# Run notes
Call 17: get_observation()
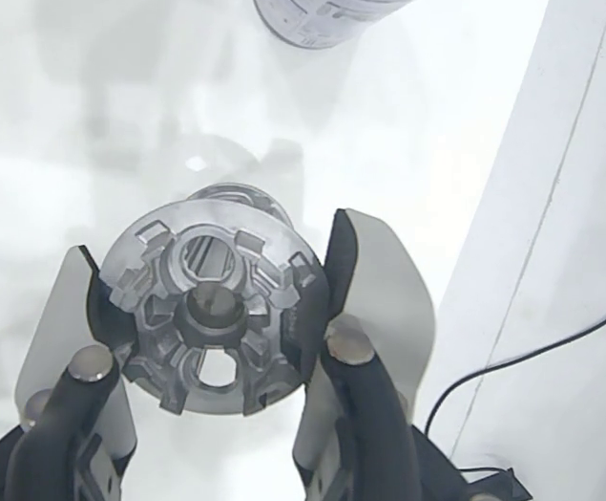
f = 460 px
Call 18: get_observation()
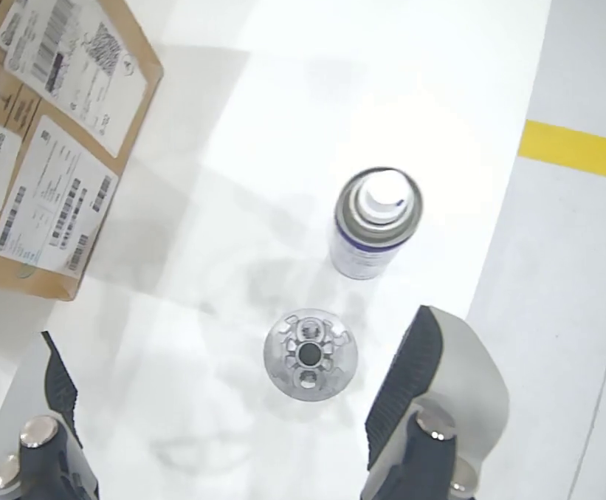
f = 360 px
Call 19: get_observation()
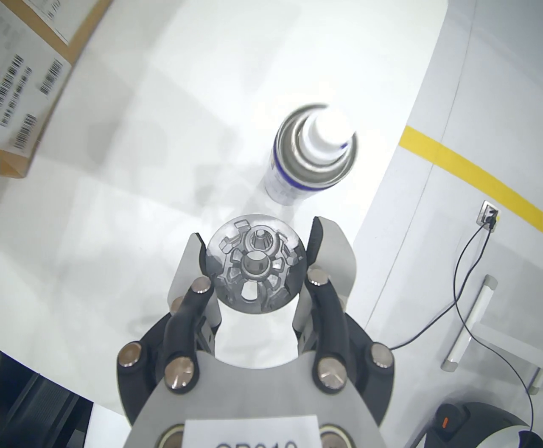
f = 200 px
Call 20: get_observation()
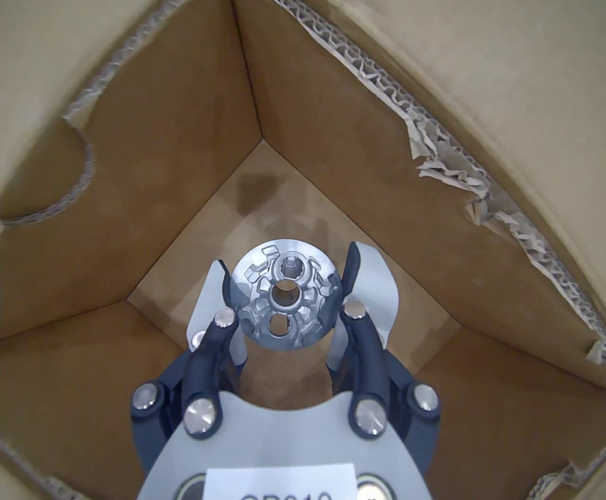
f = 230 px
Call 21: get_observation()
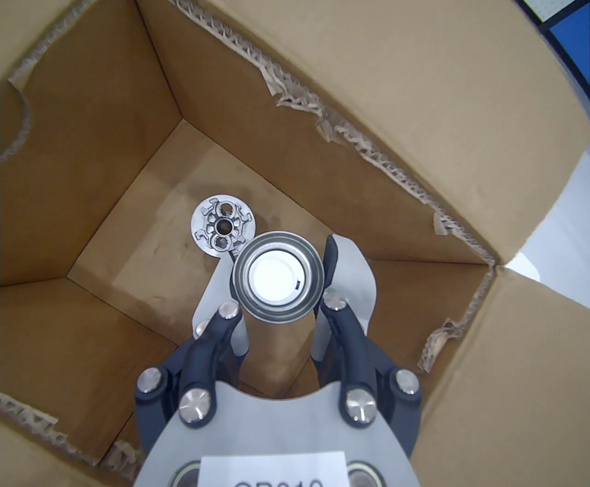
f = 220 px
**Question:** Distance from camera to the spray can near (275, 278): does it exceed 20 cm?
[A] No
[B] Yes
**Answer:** A

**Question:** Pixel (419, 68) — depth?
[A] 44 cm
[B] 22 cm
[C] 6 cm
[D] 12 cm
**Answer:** D

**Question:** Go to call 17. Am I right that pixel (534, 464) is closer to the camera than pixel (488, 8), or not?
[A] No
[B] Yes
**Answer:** A

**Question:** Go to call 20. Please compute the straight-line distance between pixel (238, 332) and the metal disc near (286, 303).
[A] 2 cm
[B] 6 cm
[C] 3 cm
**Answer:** C

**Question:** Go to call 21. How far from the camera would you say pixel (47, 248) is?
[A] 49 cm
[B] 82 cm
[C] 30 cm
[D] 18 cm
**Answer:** D

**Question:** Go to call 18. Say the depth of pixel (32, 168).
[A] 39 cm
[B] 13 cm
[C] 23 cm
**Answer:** C

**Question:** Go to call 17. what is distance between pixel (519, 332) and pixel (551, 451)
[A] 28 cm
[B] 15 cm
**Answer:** A

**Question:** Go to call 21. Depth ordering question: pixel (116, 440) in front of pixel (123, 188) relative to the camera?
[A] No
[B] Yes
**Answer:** B

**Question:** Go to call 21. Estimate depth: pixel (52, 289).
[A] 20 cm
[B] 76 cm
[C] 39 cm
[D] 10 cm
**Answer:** A

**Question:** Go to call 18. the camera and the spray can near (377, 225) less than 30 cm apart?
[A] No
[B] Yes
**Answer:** B

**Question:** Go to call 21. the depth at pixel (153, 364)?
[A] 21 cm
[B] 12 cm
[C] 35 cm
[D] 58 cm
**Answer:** A

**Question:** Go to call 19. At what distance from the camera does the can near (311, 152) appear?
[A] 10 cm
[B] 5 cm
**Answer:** A

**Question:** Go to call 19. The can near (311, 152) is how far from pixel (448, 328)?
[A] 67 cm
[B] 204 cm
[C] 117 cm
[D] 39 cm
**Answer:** C

